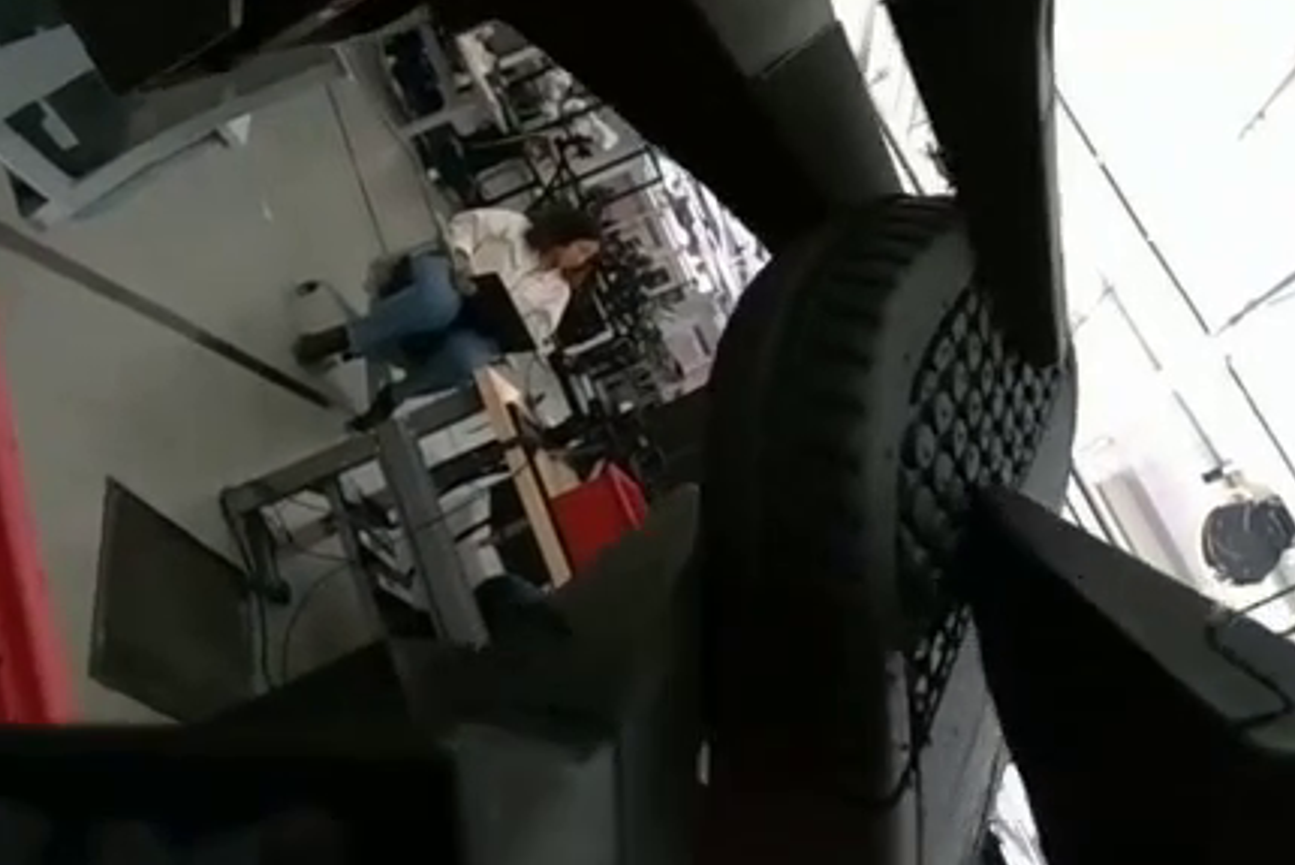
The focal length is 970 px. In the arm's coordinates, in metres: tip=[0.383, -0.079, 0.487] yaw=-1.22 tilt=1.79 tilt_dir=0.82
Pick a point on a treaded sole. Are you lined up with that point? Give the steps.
Treaded sole: pixel (938, 396)
Where the gripper would land if it went straight down: (838, 520)
Offset right in the image ≈ -0.007 m, after correcting for the viewing angle (in raw pixels, the point is right of the landing spot)
Offset up in the image ≈ -0.011 m, after correcting for the viewing angle (in raw pixels, the point is above the landing spot)
Image right, in the arm's axes = (cos(yaw), sin(yaw)) = (cos(-1.22), sin(-1.22)) = (0.344, -0.939)
Image up, in the arm's axes = (-sin(yaw), cos(yaw)) = (0.939, 0.344)
Move = offset right · image right + offset up · image up = -0.007 · (0.344, -0.939) + (-0.011) · (0.939, 0.344) = (-0.013, 0.003) m
New position = tip + move = (0.383, -0.079) + (-0.013, 0.003) = (0.370, -0.076) m
Length of the move = √((-0.013)² + 0.003²) = 0.013 m
Lined up (within 0.02 m)? 0.013 < 0.02, so yes
